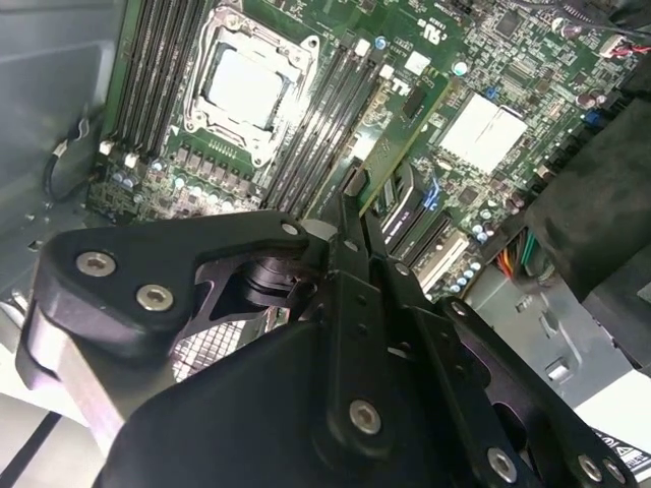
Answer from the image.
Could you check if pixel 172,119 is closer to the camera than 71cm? yes
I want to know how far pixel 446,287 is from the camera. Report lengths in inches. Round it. ~14in
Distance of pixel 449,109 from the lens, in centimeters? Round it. ~28cm
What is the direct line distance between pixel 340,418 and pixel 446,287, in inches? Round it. ~12in
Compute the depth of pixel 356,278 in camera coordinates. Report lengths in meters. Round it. ~0.11m
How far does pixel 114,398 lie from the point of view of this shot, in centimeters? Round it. ~6cm
